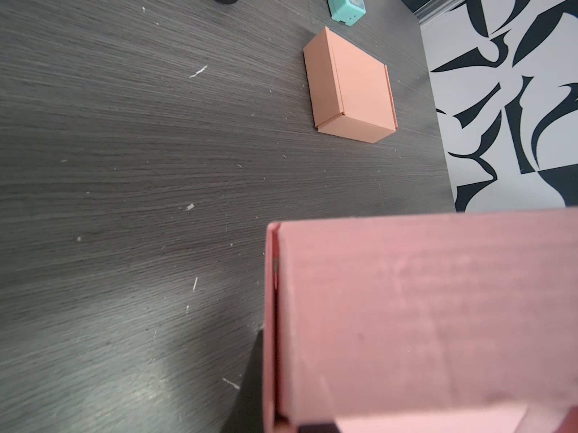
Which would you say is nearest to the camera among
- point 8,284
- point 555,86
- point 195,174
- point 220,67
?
point 8,284

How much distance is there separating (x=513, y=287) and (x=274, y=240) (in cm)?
5.7

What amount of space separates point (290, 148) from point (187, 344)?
8.12 inches

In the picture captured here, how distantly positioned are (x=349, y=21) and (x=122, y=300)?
1.550 feet

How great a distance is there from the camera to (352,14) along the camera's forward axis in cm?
37.8

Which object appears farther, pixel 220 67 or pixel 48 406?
pixel 220 67

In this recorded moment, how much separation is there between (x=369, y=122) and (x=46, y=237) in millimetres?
335

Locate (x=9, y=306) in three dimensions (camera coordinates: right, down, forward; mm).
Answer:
(-150, 45, 124)

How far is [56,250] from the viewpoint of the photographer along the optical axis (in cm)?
13.8

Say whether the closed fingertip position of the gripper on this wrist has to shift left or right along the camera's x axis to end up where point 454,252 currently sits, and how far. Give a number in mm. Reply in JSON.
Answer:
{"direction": "right", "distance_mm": 47}

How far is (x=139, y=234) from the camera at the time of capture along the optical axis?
168mm

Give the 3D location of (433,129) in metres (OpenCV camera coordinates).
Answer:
(0.365, -0.208, 0.628)

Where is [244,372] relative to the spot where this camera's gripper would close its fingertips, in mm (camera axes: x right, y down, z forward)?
(-33, 77, 115)

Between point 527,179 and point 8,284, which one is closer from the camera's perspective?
point 8,284

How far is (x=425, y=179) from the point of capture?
1.777 ft

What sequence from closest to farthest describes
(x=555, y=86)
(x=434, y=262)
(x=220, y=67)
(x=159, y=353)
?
(x=434, y=262) < (x=159, y=353) < (x=220, y=67) < (x=555, y=86)

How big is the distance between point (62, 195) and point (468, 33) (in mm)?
911

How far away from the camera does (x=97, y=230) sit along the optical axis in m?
0.152

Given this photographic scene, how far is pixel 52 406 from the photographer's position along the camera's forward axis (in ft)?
0.433

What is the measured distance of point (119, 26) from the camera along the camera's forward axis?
6.76 inches

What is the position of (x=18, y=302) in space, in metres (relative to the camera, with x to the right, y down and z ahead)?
(-0.148, 0.044, 0.126)

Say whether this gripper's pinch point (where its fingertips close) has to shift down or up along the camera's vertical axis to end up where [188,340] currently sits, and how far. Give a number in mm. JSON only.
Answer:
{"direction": "down", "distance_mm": 40}

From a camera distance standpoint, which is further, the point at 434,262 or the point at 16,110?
the point at 16,110

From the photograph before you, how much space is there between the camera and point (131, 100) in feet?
0.567

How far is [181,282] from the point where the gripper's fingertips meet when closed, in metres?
0.117

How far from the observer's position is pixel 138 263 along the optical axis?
0.545 feet

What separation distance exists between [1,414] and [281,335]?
0.567ft
